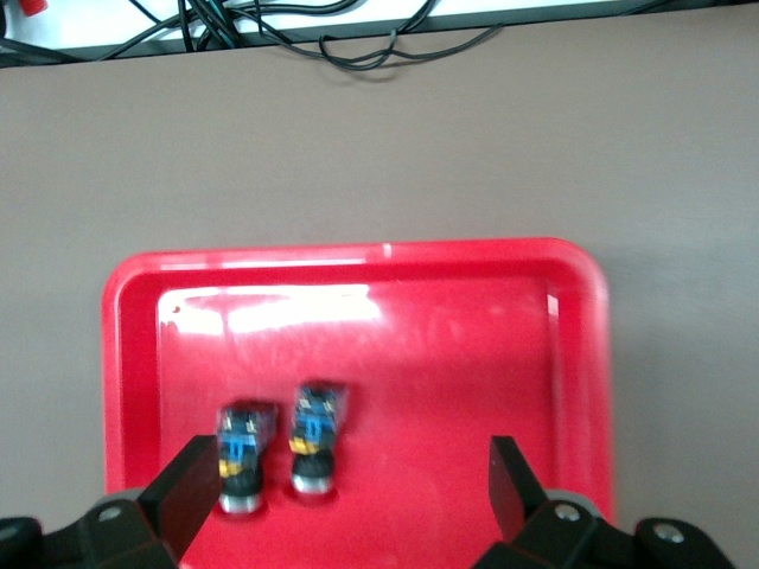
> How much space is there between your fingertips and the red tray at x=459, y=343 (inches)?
Something like 6.7in.
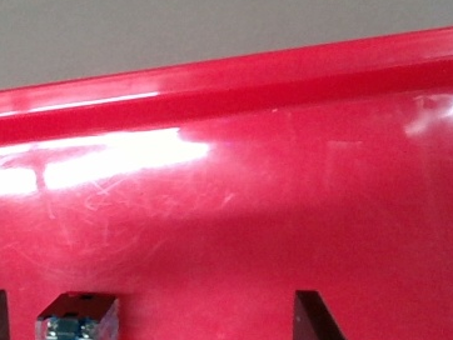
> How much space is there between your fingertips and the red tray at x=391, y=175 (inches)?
Something like 5.4in.
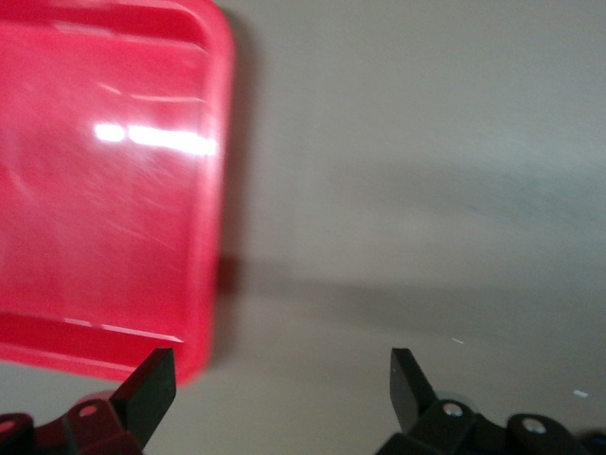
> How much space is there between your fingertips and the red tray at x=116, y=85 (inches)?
Something like 8.8in.
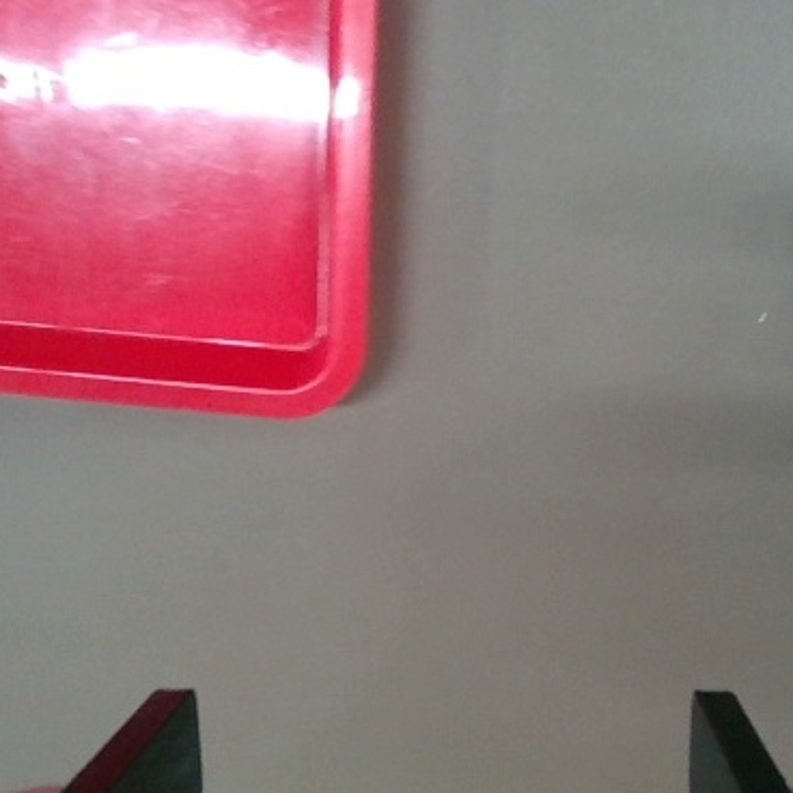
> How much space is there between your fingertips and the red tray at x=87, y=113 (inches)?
Something like 12.7in.
